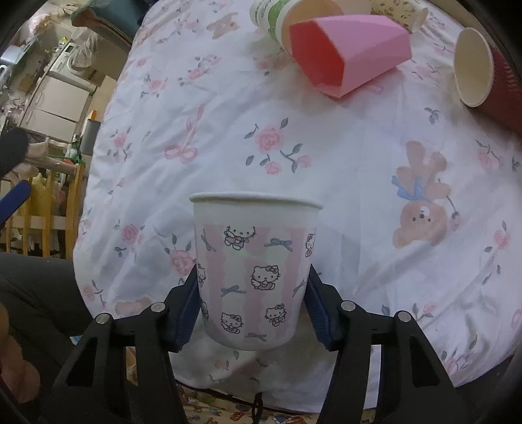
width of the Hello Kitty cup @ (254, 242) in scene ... 0.051 m
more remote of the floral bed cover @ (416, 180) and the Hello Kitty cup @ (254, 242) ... The floral bed cover
